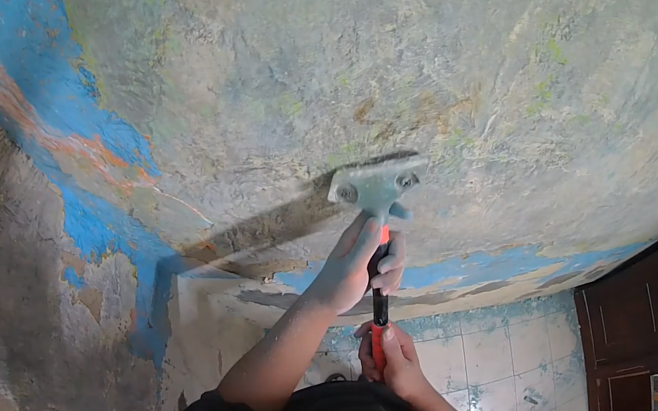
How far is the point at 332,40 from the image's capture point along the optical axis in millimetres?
180

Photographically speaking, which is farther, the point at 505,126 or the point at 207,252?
the point at 207,252

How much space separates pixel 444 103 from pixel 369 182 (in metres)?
0.108

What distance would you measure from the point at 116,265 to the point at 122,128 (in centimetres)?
29.2

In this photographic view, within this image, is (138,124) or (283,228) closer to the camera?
(138,124)

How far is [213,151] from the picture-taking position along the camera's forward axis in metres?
0.269

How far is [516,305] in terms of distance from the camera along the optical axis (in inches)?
58.94

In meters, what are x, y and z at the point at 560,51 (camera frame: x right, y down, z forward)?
(0.185, -0.129, 0.168)

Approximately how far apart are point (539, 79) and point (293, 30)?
7.98 inches

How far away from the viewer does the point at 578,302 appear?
1446 millimetres

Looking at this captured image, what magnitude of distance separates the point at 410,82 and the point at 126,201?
0.359 m

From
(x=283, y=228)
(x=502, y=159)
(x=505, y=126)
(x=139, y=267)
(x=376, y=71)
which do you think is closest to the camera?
(x=376, y=71)

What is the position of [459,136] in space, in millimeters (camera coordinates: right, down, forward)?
(123, -68, 267)

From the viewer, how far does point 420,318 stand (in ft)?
4.826

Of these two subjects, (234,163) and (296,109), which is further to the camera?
(234,163)

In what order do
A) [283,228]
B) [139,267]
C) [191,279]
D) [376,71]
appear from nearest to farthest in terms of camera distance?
[376,71] < [283,228] < [139,267] < [191,279]

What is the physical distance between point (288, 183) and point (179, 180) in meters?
0.123

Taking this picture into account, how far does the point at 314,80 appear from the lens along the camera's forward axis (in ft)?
0.686

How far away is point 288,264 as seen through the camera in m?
0.570

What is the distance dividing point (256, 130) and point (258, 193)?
0.105m

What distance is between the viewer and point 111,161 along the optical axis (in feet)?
0.857

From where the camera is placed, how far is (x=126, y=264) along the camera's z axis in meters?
0.431

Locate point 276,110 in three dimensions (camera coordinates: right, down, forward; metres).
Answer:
(-0.042, -0.076, 0.232)
